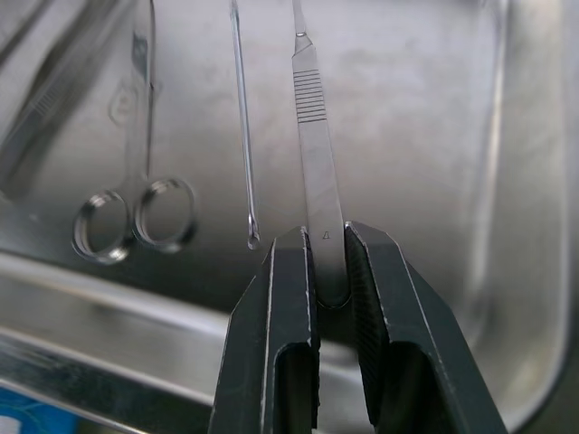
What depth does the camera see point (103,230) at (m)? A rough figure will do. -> That's 0.12 metres.
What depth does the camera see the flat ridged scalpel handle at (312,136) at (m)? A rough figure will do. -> That's 0.11 metres.
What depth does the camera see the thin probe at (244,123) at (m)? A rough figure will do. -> That's 0.13 metres.
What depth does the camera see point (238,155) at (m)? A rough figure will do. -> That's 0.13 metres.
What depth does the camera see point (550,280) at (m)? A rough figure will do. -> That's 0.10 metres.
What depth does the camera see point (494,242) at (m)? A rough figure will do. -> That's 0.11 metres.
